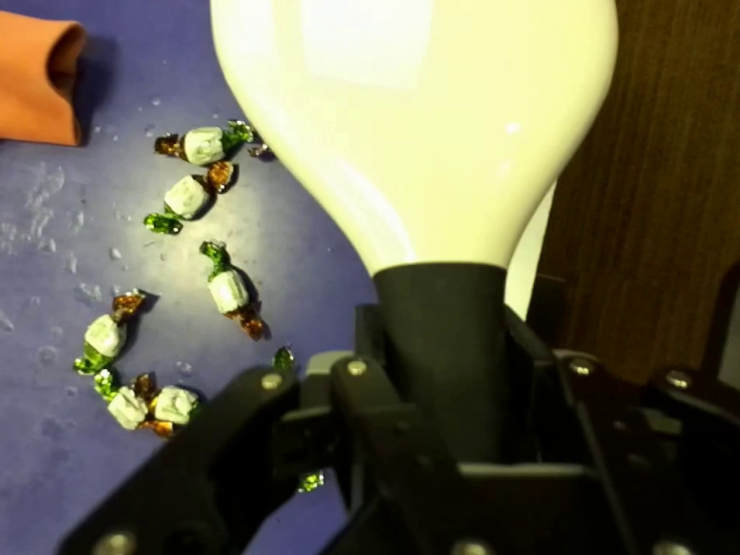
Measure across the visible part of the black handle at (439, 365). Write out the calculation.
Physical size ≈ 2.7 cm
Opposite edges: (399, 369), (507, 359)
Apparent size = sqrt((507 - 399)^2 + (369 - 359)^2) = 108 px
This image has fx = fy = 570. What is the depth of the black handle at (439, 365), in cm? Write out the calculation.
Distance from the camera = focal length * physical size / apparent size = 570 * 2.7 / 108 = 14.2 cm
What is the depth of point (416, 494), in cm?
8.0
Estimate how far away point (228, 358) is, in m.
0.34
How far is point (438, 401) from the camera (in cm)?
13.6
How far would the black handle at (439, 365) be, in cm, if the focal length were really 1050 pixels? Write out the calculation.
Distance from the camera = focal length * physical size / apparent size = 1050 * 2.7 / 108 = 26.2 cm
